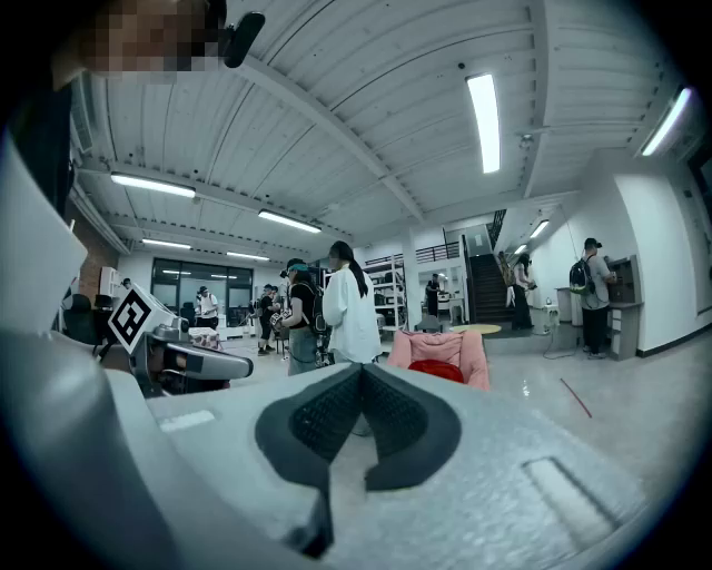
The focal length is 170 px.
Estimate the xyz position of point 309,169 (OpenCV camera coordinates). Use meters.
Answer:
(-0.684, -1.577, 2.068)

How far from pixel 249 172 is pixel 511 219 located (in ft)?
18.985

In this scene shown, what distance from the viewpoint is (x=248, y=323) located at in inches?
212.96

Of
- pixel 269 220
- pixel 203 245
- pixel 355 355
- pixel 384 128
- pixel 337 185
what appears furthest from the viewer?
pixel 203 245

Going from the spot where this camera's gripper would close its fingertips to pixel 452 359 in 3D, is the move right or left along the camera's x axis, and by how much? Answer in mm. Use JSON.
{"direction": "right", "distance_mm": 667}

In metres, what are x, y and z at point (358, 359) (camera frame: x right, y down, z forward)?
(0.002, 0.544, 1.121)

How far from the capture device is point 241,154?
1572mm

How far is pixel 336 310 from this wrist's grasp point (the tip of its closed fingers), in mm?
1028

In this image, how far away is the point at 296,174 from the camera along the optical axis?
2.125m

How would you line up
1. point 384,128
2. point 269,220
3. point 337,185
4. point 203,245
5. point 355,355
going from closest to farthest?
point 355,355
point 384,128
point 337,185
point 269,220
point 203,245

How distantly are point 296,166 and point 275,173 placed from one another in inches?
13.61

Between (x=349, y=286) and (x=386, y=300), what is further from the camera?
(x=386, y=300)

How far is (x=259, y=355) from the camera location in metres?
3.520

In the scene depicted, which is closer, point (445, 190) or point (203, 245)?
point (445, 190)

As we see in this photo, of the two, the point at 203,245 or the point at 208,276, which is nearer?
the point at 203,245

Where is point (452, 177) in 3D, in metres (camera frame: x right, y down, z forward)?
(1.493, -1.661, 2.229)

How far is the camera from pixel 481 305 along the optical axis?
4.406m

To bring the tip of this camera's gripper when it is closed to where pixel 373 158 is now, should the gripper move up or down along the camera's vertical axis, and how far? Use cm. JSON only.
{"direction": "up", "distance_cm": 157.7}

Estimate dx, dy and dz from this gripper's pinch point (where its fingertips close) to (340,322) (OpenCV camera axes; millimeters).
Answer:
(-115, 229, 1041)

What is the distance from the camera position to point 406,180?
7.874 ft

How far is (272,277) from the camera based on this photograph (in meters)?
5.378

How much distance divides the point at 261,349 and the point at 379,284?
3439mm

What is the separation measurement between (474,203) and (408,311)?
2537mm

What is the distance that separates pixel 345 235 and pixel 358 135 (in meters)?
2.809

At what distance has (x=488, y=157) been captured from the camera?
1.291 m

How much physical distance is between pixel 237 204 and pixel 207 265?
12.726ft

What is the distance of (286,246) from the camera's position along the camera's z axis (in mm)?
4983
